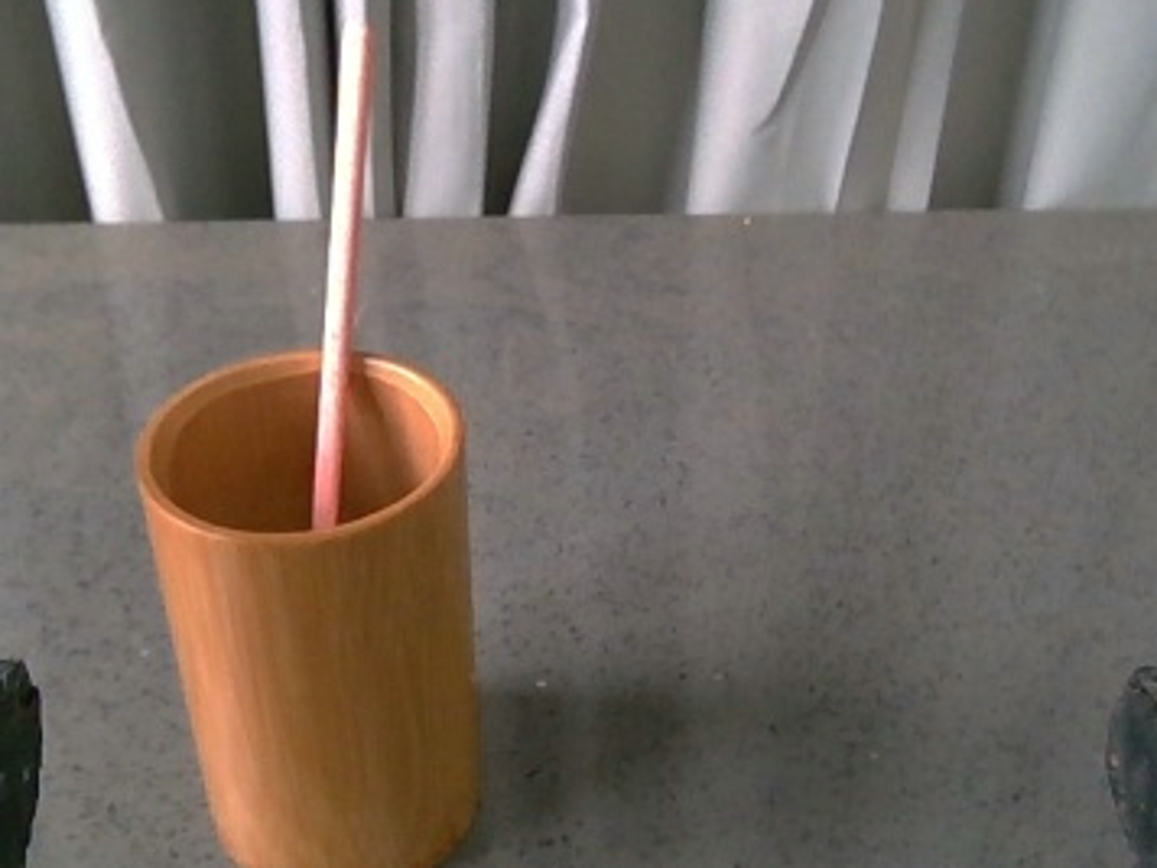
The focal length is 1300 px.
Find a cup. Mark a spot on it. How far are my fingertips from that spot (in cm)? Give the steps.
Where the fingertips would meet: at (568, 700), depth: about 10.0 cm
Cup: at (320, 642), depth: about 30.2 cm
Ahead = object depth - fingertip depth = 30.2 - 10.0 = 20.2 cm
Right of the fingertips: about -4.2 cm
Down from the fingertips: about 3.2 cm
Total distance = sqrt(ahead^2 + right^2 + down^2) = sqrt(20.2^2 + (-4.2)^2 + 3.2^2) = 20.9 cm
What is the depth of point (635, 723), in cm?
41.0
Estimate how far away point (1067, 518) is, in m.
0.49
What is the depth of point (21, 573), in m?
0.48
